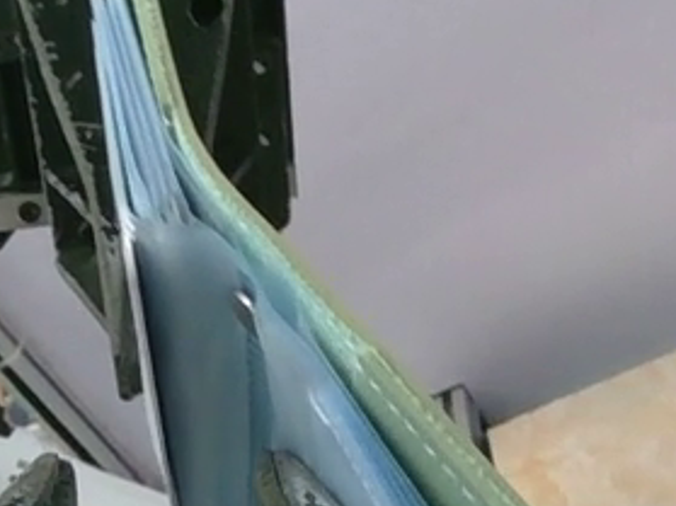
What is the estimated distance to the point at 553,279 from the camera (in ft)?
2.641

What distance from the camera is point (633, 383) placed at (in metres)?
0.765

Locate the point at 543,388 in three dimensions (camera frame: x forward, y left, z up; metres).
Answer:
(0.854, -0.159, -0.109)

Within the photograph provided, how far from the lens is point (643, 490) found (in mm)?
685

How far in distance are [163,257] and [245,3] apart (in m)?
0.122

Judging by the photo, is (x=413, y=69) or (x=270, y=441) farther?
(x=413, y=69)

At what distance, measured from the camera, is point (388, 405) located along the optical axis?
0.133 meters

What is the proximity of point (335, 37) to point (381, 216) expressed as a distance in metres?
0.138

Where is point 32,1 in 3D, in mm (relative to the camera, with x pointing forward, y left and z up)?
(220, 65, 53)

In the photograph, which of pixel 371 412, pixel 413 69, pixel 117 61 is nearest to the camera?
pixel 371 412

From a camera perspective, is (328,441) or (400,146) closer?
(328,441)

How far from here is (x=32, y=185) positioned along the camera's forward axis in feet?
0.865

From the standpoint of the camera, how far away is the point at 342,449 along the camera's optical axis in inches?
5.36

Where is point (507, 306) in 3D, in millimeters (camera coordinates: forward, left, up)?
(817, -125, -42)

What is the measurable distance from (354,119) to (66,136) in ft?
1.720

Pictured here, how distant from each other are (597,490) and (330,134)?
11.73 inches

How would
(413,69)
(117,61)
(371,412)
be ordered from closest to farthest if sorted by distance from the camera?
1. (371,412)
2. (117,61)
3. (413,69)

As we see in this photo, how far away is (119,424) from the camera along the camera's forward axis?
870mm

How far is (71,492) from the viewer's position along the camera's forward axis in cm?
12.6

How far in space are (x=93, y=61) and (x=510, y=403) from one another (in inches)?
27.11

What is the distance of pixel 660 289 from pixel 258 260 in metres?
0.710

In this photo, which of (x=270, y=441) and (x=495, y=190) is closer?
(x=270, y=441)

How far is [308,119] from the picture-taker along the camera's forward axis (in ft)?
2.425
